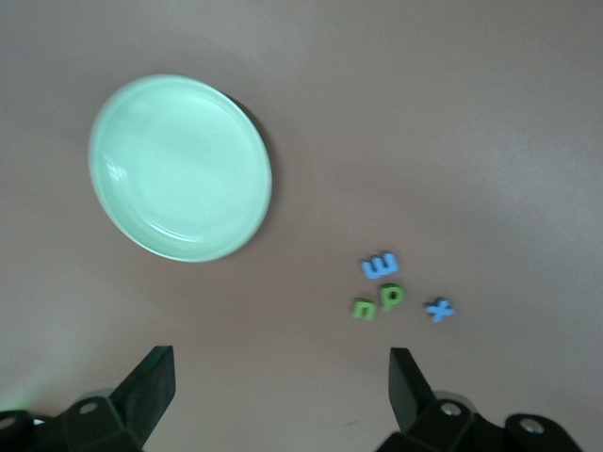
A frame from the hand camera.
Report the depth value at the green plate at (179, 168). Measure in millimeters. 413 mm.
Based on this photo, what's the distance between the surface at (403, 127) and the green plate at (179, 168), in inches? 9.9 in.
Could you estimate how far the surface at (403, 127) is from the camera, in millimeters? 383 mm.
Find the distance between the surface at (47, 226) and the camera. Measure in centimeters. 45.7 cm.
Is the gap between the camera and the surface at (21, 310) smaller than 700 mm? Yes.
